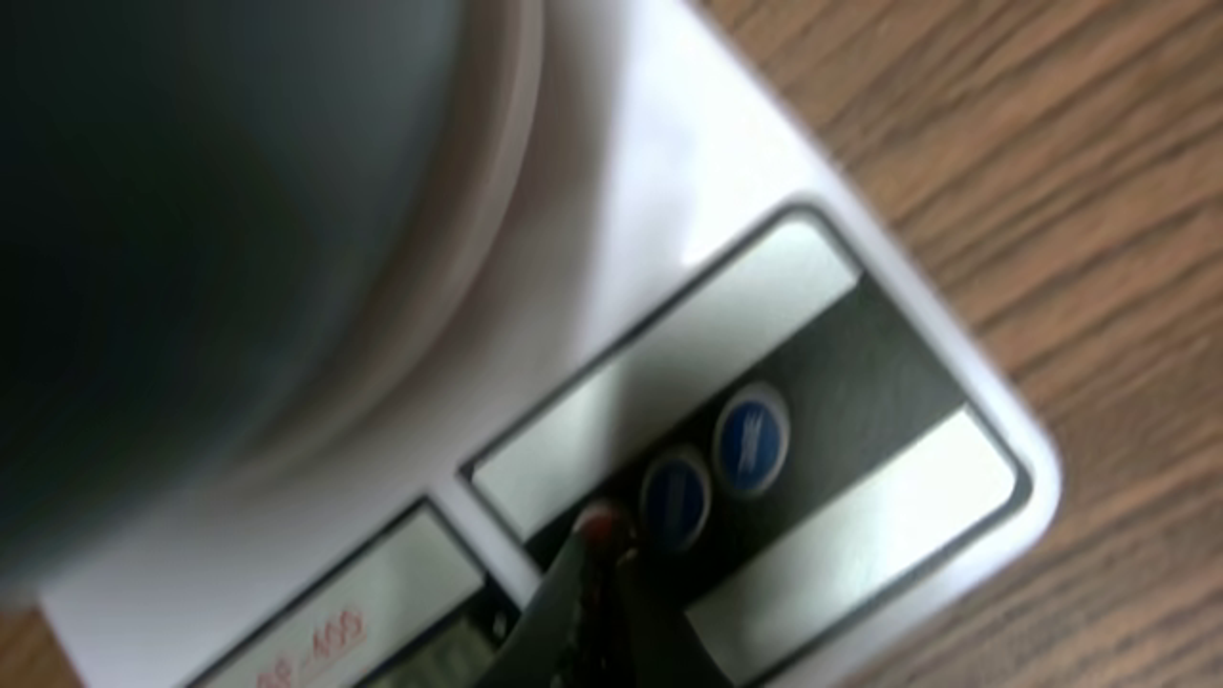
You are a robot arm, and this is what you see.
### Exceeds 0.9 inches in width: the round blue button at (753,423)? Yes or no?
no

